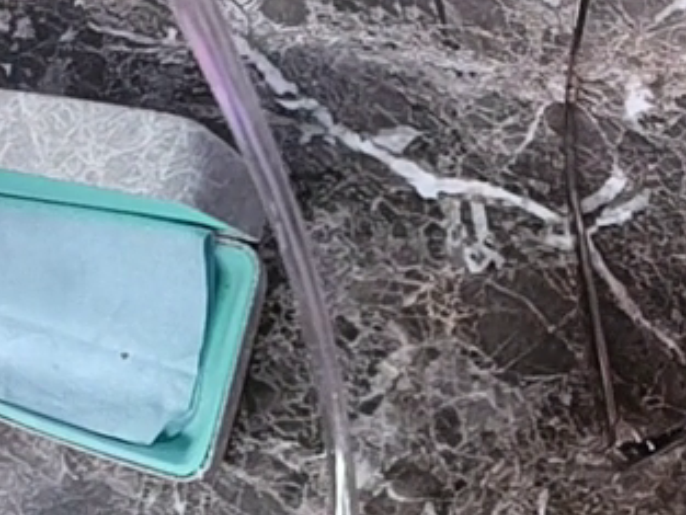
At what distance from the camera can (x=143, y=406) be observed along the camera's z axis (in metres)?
0.204

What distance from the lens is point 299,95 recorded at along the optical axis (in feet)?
0.743

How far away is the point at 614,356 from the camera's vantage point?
0.651 feet

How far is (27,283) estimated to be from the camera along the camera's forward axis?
0.707ft

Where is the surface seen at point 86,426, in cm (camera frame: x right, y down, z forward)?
(-7.2, 4.7, 19.9)

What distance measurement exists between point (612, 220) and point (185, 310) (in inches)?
4.87

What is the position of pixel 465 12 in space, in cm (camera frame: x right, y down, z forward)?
(3.9, -7.7, 22.7)

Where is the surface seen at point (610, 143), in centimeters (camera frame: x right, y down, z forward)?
(7.9, -3.4, 21.2)

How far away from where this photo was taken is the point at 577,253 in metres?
0.206

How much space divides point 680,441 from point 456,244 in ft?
0.278

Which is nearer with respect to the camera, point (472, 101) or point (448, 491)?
point (448, 491)

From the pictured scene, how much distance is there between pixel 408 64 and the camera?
0.737 feet

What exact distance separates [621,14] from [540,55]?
1.27 inches

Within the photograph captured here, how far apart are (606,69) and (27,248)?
183 mm

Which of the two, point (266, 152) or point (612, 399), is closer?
point (612, 399)

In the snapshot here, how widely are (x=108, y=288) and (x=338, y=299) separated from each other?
0.216 feet

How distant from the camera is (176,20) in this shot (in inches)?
9.38

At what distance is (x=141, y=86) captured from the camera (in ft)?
0.769

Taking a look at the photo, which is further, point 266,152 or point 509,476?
point 266,152

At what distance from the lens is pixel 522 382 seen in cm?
20.0
